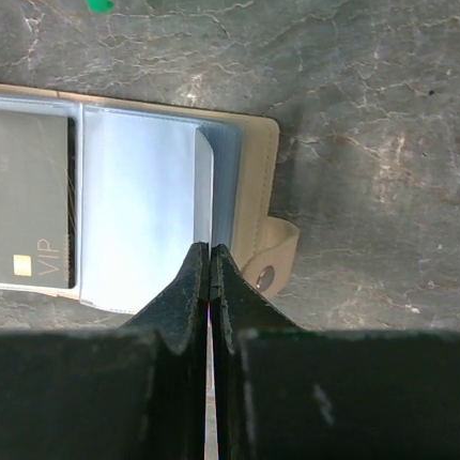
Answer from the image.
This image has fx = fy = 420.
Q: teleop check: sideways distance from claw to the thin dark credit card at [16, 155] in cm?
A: 9 cm to the left
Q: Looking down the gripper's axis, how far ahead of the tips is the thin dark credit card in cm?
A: 6 cm
